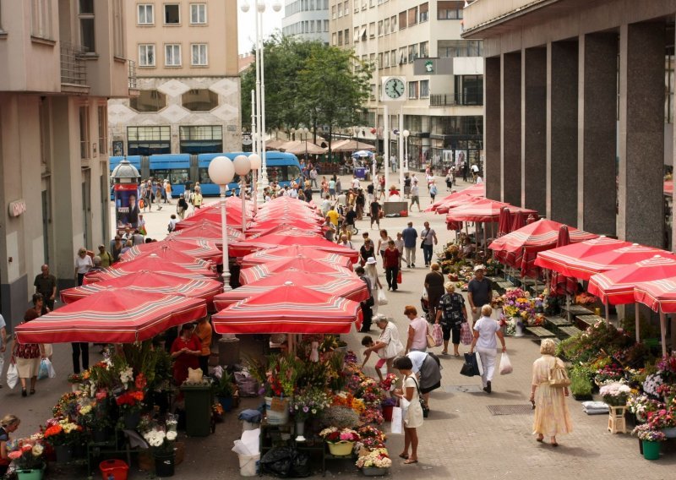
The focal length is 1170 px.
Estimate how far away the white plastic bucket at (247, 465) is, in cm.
1497.7
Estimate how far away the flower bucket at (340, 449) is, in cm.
1511.7
